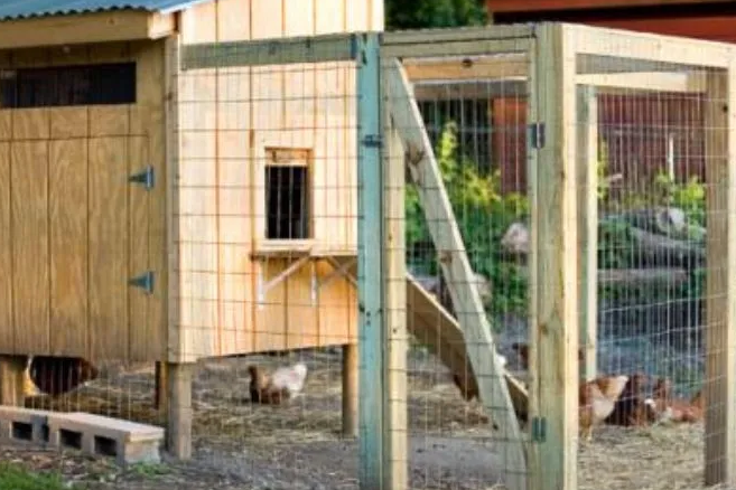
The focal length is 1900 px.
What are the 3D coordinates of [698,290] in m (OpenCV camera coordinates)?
(2.00, 0.27, 11.48)

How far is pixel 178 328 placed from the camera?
9.49 metres

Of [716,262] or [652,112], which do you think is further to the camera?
[652,112]

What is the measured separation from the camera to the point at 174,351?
374 inches

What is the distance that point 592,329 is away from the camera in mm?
11383

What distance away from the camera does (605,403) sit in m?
10.8

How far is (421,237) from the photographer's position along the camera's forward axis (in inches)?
618

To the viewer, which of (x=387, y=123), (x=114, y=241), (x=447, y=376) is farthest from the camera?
(x=447, y=376)

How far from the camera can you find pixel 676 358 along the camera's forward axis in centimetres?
1145

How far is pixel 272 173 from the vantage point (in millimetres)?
10251

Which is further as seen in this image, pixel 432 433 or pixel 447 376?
pixel 447 376

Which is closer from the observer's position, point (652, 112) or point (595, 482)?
point (595, 482)

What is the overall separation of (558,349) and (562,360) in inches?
1.9

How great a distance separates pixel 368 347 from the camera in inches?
325

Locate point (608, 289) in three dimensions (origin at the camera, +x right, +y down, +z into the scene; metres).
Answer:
(1.53, 0.28, 12.09)

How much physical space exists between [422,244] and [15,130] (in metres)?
6.21

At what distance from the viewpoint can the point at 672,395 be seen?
11.4 m

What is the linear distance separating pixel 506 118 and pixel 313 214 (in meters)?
8.73

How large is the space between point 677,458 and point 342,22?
3.02m

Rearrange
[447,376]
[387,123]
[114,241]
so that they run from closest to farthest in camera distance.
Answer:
[387,123] → [114,241] → [447,376]

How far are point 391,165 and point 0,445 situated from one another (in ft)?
9.23

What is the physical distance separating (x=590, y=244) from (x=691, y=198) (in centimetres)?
184

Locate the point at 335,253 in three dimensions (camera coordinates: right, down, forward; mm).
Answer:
(-175, 45, 10235)
